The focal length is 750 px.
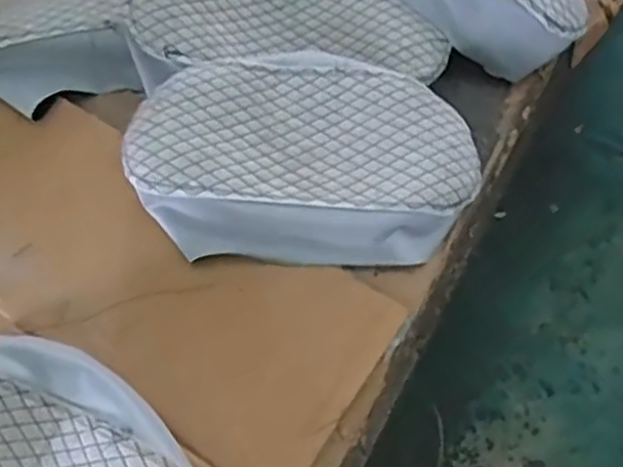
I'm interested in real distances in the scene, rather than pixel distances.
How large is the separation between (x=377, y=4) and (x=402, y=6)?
0.086 ft

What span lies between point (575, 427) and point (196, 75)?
0.998 meters

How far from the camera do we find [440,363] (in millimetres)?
1380

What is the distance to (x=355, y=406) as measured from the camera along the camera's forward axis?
648 mm

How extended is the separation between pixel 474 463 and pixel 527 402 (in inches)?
5.81

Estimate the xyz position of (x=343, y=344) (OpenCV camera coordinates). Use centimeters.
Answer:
(2.9, 9.9, 66.7)

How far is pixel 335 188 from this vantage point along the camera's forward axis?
2.225 ft

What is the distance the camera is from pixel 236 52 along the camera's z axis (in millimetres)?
760

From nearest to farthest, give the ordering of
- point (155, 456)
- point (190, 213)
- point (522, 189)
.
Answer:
point (155, 456) → point (190, 213) → point (522, 189)

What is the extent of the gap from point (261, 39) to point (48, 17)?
0.713 ft

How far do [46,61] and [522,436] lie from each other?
102.3cm

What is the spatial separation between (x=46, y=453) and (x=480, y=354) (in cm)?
96.2

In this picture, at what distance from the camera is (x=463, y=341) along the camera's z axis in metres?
1.396

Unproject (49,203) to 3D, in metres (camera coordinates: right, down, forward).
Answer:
(-0.250, -0.029, 0.716)

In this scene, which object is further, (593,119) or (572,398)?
(593,119)

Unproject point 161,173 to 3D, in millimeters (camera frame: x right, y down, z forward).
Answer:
(-133, -53, 664)

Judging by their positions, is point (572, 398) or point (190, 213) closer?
point (190, 213)

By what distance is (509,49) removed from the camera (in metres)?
0.781

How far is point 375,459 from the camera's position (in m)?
1.307

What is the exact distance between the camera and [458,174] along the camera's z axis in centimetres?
67.9

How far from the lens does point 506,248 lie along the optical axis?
4.780 feet

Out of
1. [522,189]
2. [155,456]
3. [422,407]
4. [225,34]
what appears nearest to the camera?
[155,456]
